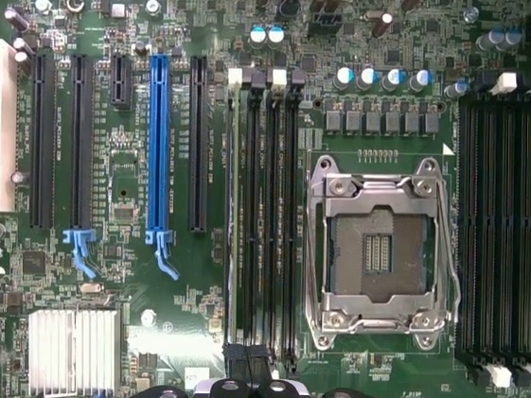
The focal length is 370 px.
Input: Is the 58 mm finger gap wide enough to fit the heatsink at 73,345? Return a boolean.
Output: True
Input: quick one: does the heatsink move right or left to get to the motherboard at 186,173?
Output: Right
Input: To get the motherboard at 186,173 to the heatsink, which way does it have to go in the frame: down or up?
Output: Down
